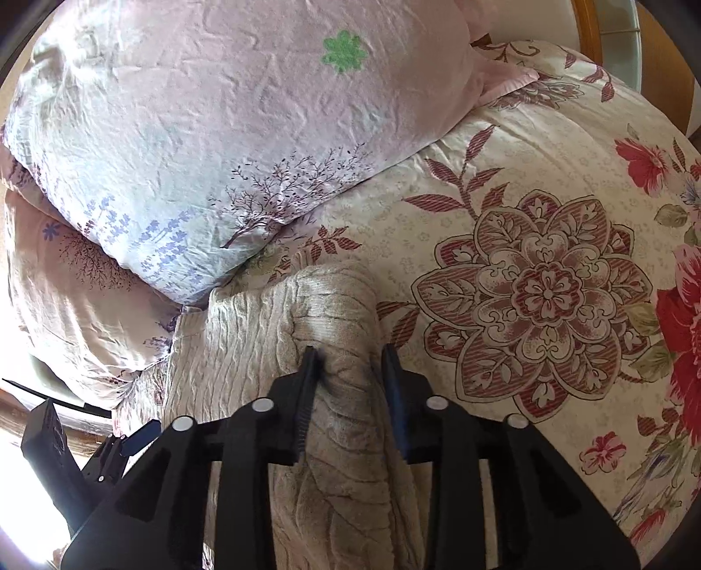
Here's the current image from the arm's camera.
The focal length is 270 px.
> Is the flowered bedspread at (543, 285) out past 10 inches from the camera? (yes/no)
no
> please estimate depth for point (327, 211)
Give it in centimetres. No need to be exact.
21 centimetres
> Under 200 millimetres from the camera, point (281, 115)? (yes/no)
yes
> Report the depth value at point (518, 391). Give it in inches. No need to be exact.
4 inches
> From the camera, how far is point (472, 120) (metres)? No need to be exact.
0.17 metres
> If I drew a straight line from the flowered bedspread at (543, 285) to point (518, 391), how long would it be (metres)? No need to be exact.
0.06 metres
